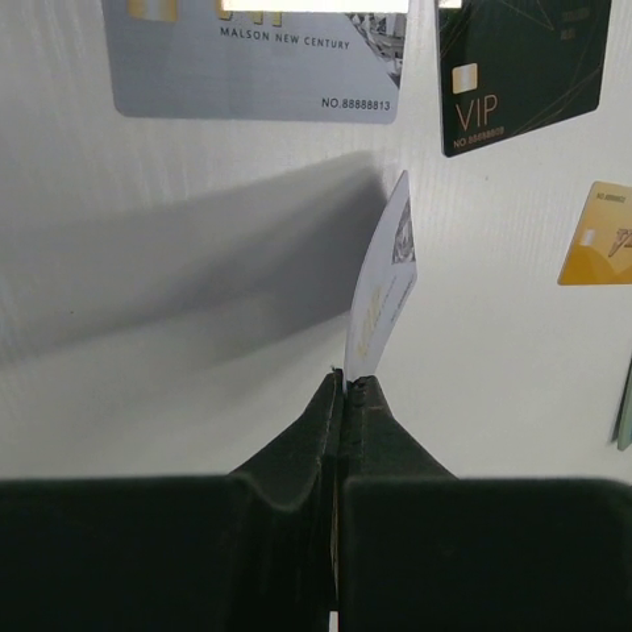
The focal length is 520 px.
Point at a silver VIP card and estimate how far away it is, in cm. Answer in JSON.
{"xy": [187, 58], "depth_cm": 13.3}
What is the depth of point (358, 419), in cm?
10.5
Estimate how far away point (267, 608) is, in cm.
5.1
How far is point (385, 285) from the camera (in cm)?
16.1
